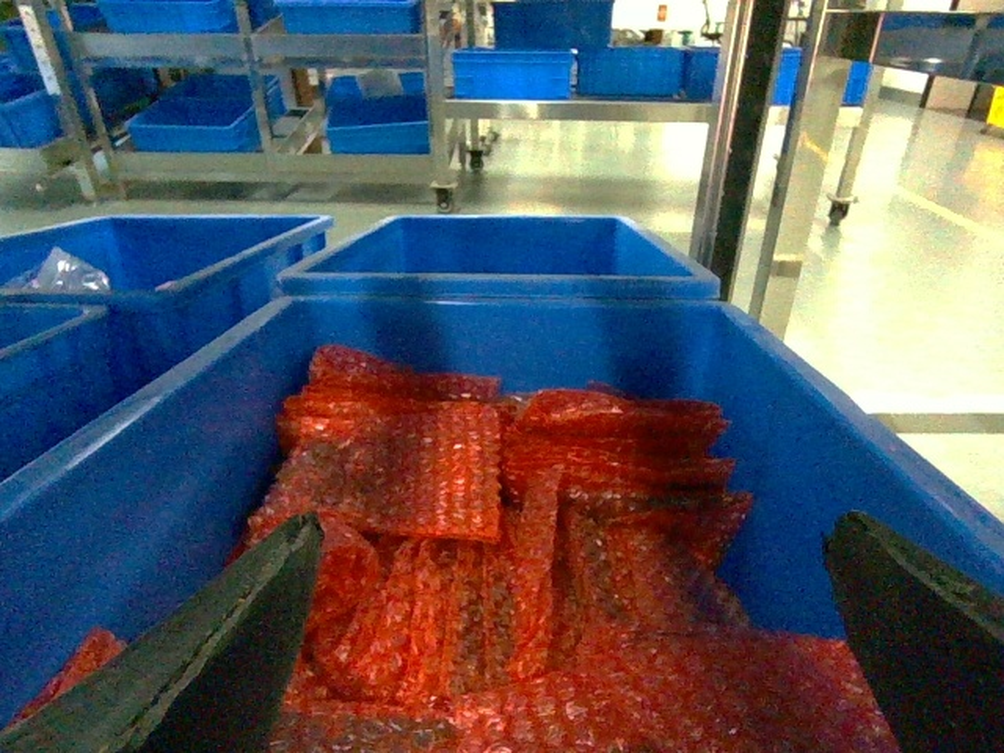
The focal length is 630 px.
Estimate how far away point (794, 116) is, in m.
0.68
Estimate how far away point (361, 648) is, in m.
0.27
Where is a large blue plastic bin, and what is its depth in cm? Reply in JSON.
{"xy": [419, 258], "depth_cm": 91.2}
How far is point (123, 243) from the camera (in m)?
0.92
